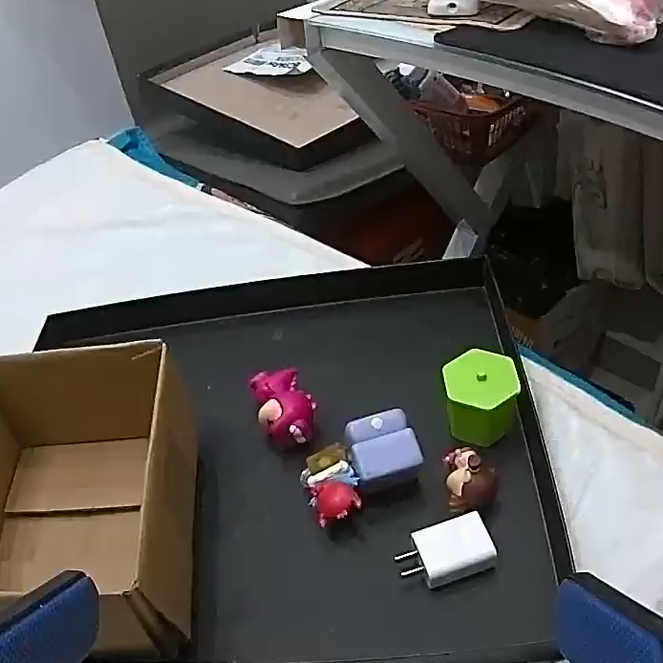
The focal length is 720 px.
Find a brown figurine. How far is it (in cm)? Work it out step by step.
Location: (471, 480)
Edge pixels: (470, 449), (473, 509)
Apparent size = sqrt((473 - 470)**2 + (509 - 449)**2) = 60 px
Physical size ~ 3.8 cm
Depth = focal length * physical size / apparent size = 720 * 3.8 / 60 = 45.6 cm
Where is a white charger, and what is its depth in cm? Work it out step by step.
Location: (455, 548)
Edge pixels: (411, 564), (489, 536)
Apparent size = sqrt((489 - 411)**2 + (564 - 536)**2) = 83 px
Physical size ~ 5.0 cm
Depth = focal length * physical size / apparent size = 720 * 5.0 / 83 = 43.4 cm
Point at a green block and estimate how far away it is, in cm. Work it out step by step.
Location: (481, 384)
Edge pixels: (481, 349), (481, 446)
Apparent size = 446 - 349 = 97 px
Physical size ~ 6.6 cm
Depth = focal length * physical size / apparent size = 720 * 6.6 / 97 = 49.0 cm
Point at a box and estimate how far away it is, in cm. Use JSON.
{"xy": [67, 461], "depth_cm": 51.0}
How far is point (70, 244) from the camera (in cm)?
75.8
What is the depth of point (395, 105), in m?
0.686
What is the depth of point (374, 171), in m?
0.839
